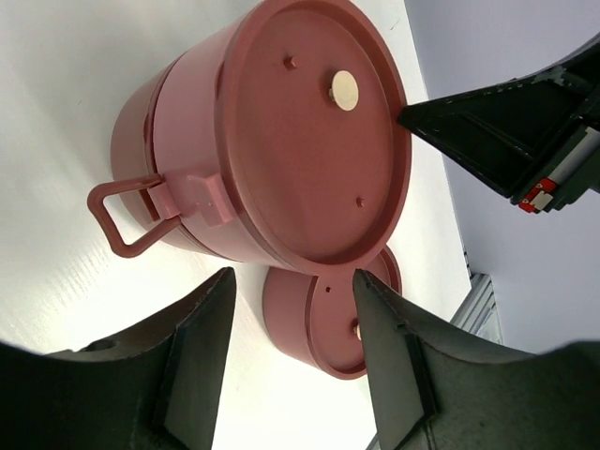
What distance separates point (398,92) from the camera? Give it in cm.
22.3
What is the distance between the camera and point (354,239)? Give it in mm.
211
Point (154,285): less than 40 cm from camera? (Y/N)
Y.
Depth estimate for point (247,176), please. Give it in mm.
159
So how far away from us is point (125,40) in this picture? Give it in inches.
10.7
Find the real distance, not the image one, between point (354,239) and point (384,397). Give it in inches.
4.8
